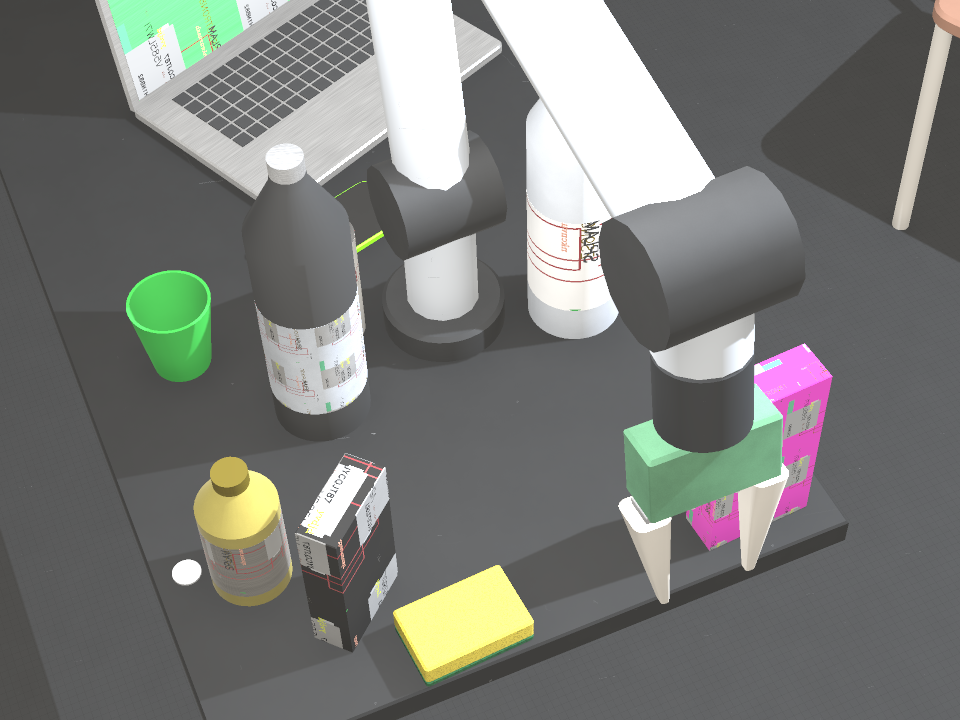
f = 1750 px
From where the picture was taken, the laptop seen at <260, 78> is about 1.88 m away.
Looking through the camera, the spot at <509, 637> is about 1.42 m away.
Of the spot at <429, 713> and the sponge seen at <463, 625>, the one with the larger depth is the spot at <429, 713>.
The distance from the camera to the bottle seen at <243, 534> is 1.39 m.
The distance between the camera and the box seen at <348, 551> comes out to 1.35 m.
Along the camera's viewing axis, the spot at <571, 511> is 1.52 m out.
